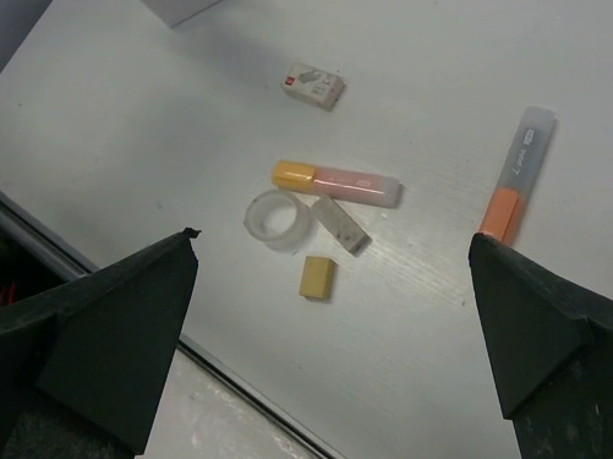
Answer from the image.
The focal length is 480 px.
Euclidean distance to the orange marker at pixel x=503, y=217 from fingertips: 22.8 cm
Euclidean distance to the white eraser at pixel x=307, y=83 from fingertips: 32.2 cm
